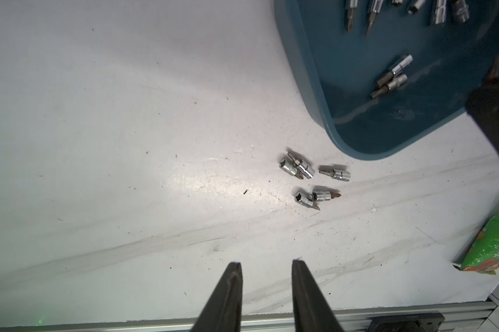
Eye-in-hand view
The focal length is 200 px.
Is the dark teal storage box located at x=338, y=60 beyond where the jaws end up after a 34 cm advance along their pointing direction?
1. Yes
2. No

2

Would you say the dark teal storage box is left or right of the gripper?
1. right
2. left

1

